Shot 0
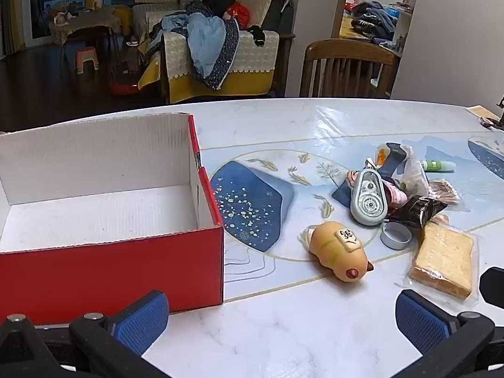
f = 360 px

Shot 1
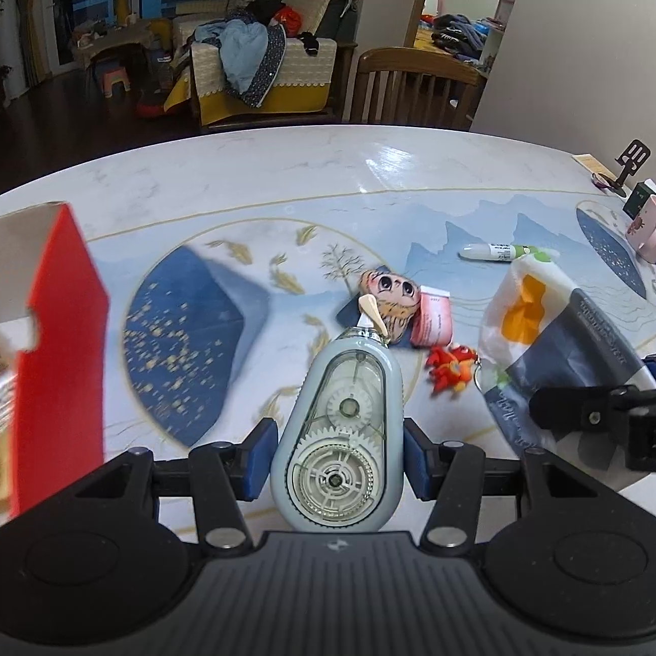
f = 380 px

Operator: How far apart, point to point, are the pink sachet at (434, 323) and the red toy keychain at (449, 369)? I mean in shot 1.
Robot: 38 millimeters
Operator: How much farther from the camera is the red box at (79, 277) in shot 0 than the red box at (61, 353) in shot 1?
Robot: 72 millimeters
